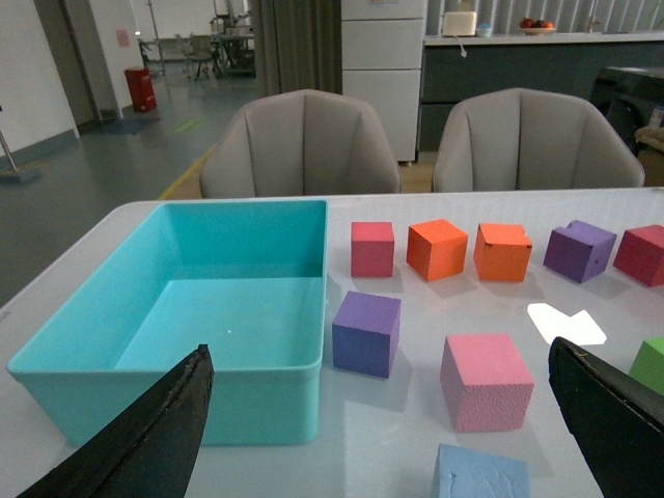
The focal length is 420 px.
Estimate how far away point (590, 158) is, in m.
0.960
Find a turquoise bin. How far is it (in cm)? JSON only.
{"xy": [222, 275], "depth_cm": 60.2}
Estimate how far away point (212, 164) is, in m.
0.986
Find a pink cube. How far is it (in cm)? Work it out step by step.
Position in the image: (371, 238)
Edge pixels: (372, 222), (372, 276)
Size in the image = 276 - 222 = 54 px
Physical size ≈ 7.7 cm
Depth = focal length × physical size / size in the image = 420 × 7.7 / 54 = 59.9 cm
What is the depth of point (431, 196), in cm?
85.6
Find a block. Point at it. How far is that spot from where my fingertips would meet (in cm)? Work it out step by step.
Where the fingertips would meet: pixel (368, 342), depth ≈ 10.2 cm
Block: pixel (488, 383), depth ≈ 33.7 cm
Forward = object depth - fingertip depth = 33.7 - 10.2 = 23.5 cm
Right of the fingertips ≈ 11.9 cm
Down from the fingertips ≈ 8.4 cm
Distance = √(forward² + right² + down²) = √(23.5² + 11.9² + 8.4²) = 27.6 cm
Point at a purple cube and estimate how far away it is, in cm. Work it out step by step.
Position in the image: (579, 248)
Edge pixels: (549, 240), (607, 261)
Size in the image = √((607 - 549)² + (261 - 240)²) = 62 px
Physical size ≈ 8.0 cm
Depth = focal length × physical size / size in the image = 420 × 8.0 / 62 = 54.2 cm
